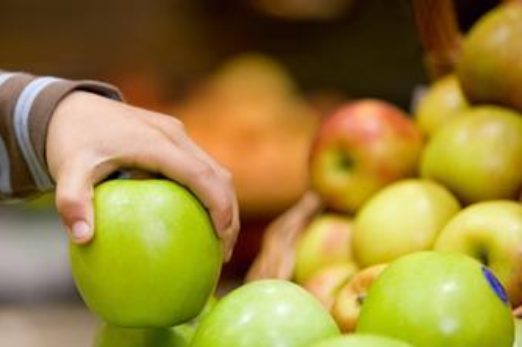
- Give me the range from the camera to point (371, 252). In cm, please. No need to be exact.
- 96 cm.
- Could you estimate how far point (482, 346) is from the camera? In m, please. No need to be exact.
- 0.68 m.
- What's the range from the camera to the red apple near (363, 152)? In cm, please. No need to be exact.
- 103 cm.
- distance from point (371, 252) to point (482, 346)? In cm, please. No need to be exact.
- 27 cm.
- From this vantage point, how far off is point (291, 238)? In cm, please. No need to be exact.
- 103 cm.
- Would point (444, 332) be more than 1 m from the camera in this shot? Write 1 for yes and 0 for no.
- 0
